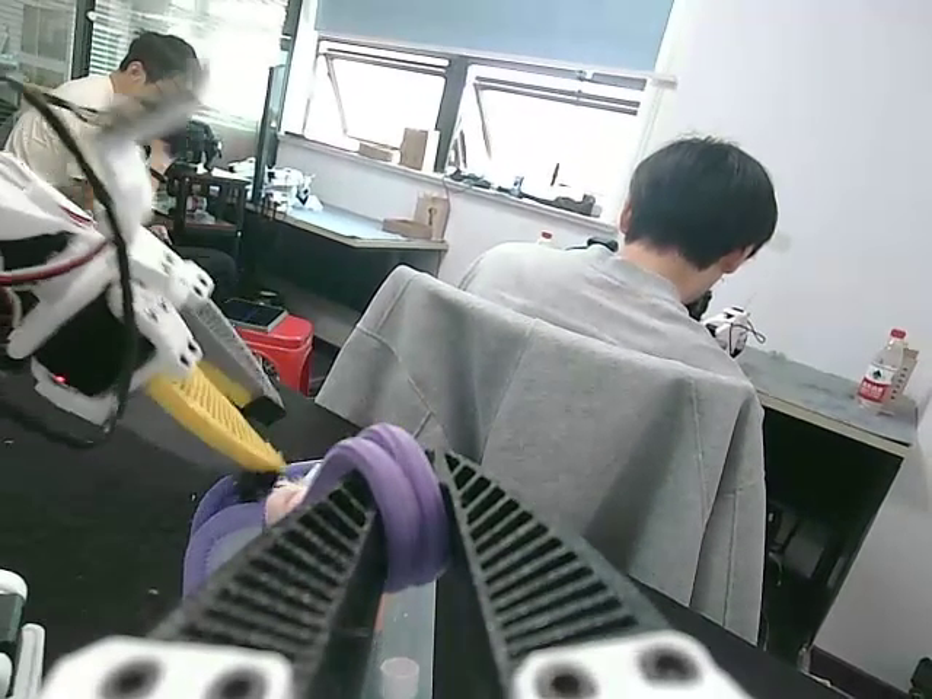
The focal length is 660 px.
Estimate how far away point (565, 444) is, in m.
0.841
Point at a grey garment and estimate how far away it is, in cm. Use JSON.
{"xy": [632, 447], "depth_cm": 85.5}
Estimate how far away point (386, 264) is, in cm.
250.0
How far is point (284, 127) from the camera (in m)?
2.965
